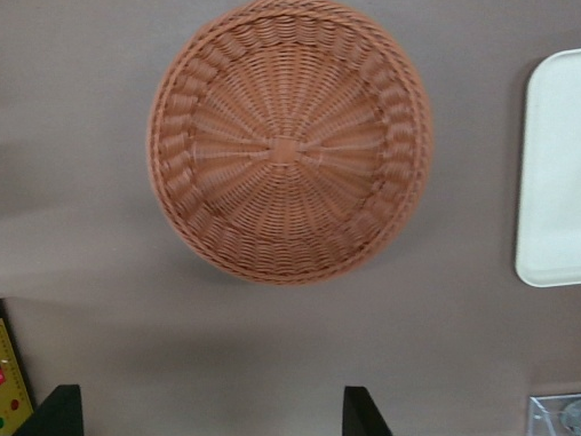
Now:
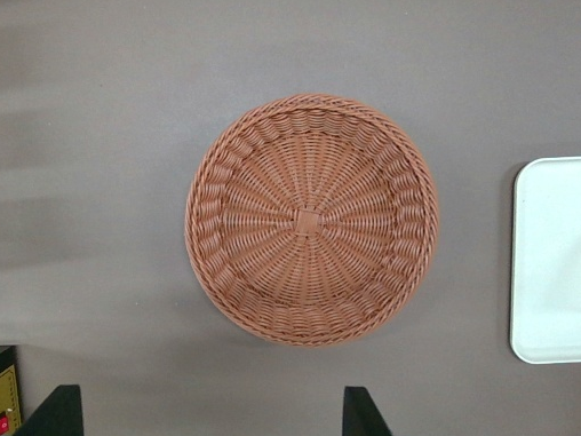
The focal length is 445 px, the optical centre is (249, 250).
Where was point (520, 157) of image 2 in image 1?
[535, 52]
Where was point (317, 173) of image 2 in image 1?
[293, 92]
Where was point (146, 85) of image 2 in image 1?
[89, 2]
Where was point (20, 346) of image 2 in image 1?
[5, 298]
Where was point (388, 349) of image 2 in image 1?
[381, 280]
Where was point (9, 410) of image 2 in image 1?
[4, 361]
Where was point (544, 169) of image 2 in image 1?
[564, 65]
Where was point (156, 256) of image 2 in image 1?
[127, 199]
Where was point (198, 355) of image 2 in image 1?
[184, 297]
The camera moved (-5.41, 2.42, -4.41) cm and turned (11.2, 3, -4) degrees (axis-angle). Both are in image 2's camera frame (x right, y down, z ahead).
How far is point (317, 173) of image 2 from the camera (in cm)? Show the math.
Same point in image 1: (293, 92)
Lens distortion: small
Without the rotation = (293, 92) rotated by (-11.2, -3, 4) degrees = (275, 188)
Parallax in x = 275 − 317 = -42 px
Pixels from centre = 275 − 249 = 26 px
Depth = (focal length × move right − pixels from centre × move ahead) / parallax = (445 × (-5.41) − 26 × (-4.41)) / (-42) = (-2407.45 − (-114.66)) / (-42) = -2292.79 / (-42) = 54.6 cm
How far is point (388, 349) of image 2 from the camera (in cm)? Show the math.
Same point in image 1: (381, 280)
Lens distortion: small
Without the rotation = (381, 280) rotated by (-11.2, -3, 4) degrees = (355, 377)
Parallax in x = 355 − 388 = -33 px
Pixels from centre = 355 − 249 = 106 px
Depth = (focal length × move right − pixels from centre × move ahead) / parallax = (445 × (-5.41) − 106 × (-4.41)) / (-33) = (-2407.45 − (-467.46)) / (-33) = -1939.99 / (-33) = 58.8 cm
